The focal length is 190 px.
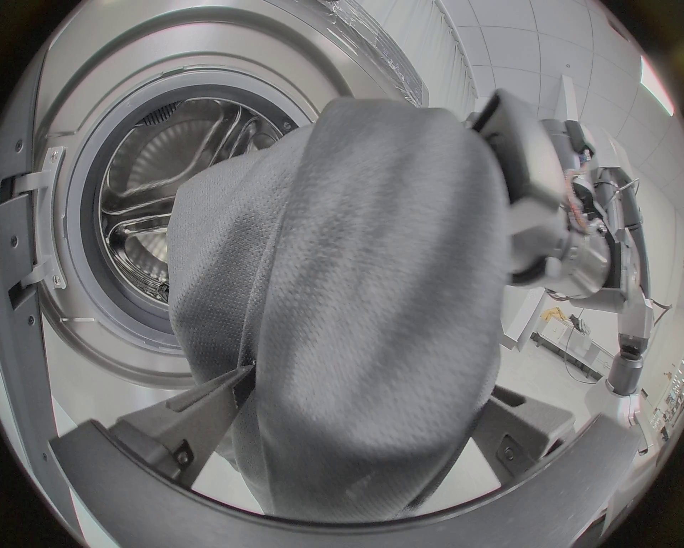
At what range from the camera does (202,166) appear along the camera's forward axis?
12.04 inches

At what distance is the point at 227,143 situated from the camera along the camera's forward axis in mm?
322

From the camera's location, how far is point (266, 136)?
0.383 metres

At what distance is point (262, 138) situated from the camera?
1.246ft

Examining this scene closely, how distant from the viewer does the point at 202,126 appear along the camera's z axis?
0.276 meters

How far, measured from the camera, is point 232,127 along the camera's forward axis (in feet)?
1.033

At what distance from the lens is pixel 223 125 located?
30.2 centimetres
